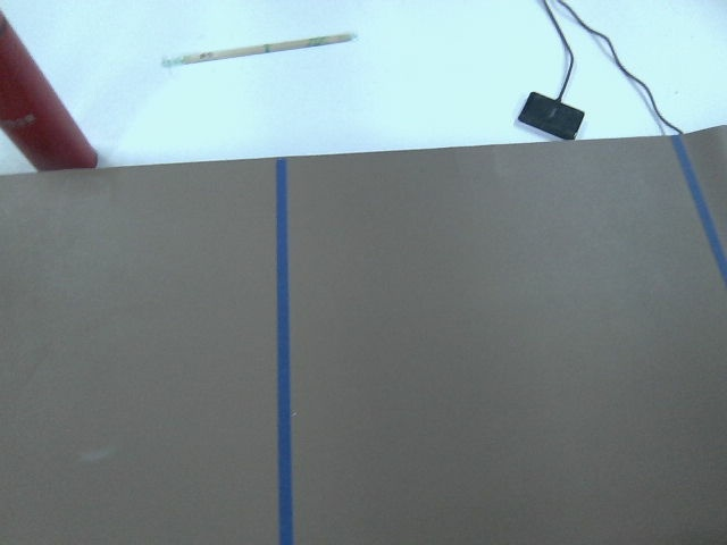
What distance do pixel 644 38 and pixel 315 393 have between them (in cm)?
60.3

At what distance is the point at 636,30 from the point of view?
66.5 centimetres

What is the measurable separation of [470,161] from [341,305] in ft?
0.620

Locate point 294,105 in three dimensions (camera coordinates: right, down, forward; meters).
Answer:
(-0.079, -0.196, 0.609)

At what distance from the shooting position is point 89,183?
482 mm

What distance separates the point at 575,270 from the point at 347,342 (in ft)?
0.694

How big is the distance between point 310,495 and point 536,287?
9.96 inches

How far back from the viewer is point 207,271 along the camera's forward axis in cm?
45.5

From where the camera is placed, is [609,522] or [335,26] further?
[335,26]

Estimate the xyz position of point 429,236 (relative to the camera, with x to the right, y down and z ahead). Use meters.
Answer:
(0.060, -0.034, 0.474)

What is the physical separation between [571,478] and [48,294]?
449mm

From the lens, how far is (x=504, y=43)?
64.8 cm

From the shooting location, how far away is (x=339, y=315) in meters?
0.445

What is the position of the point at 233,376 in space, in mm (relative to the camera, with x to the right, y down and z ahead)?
(-104, 81, 423)

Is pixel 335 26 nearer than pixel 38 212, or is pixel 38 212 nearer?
pixel 38 212

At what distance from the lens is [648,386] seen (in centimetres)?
43.0

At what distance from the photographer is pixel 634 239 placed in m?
0.479

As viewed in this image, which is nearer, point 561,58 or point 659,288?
point 659,288

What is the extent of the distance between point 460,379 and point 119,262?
12.04 inches

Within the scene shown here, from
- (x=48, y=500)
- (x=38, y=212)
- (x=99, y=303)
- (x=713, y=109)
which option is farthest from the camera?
(x=713, y=109)

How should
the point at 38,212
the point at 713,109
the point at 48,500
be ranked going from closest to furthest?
the point at 48,500
the point at 38,212
the point at 713,109

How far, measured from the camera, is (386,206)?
0.483 m

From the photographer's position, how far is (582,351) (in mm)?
440
